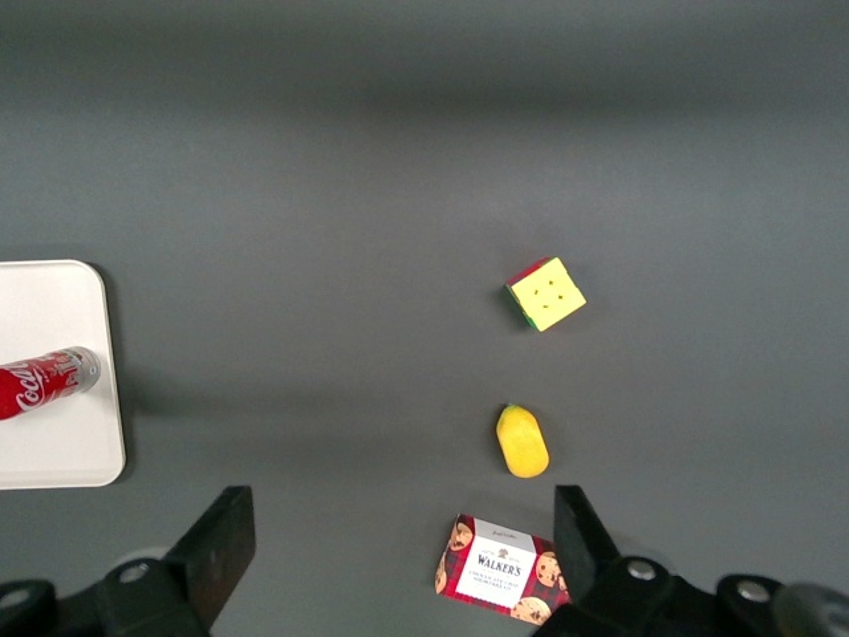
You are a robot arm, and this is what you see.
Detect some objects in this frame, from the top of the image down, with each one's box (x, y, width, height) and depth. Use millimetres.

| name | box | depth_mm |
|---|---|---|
| yellow puzzle cube | [507, 257, 79, 75] | 525 |
| white tray | [0, 260, 125, 230] | 598 |
| red Coca-Cola can | [0, 346, 101, 73] | 490 |
| yellow computer mouse | [496, 405, 53, 73] | 553 |
| red Walkers cookie box | [435, 515, 135, 110] | 579 |

